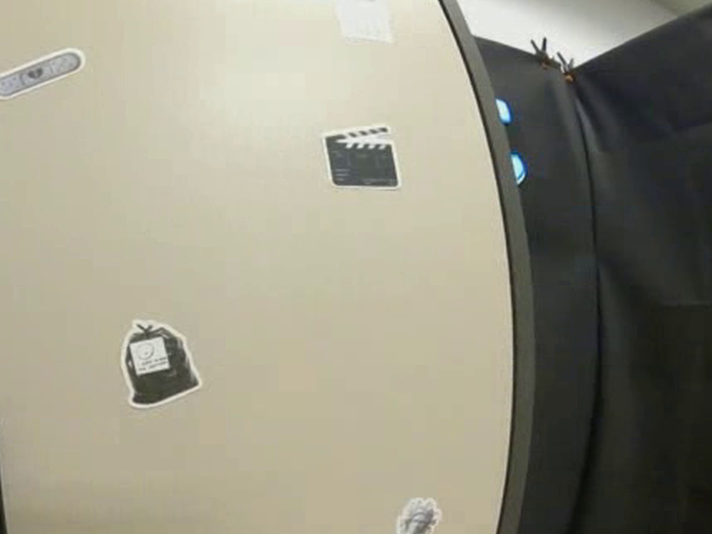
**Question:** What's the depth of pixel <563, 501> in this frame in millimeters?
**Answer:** About 902 millimetres

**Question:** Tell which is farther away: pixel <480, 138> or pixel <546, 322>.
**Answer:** Pixel <546, 322>

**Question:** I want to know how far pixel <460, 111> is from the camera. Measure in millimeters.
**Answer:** About 358 millimetres

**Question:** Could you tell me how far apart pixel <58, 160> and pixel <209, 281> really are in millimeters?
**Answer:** About 121 millimetres

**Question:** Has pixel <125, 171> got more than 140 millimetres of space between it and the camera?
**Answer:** Yes

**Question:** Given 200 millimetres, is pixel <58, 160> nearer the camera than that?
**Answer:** No

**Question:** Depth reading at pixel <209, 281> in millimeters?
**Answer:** About 288 millimetres

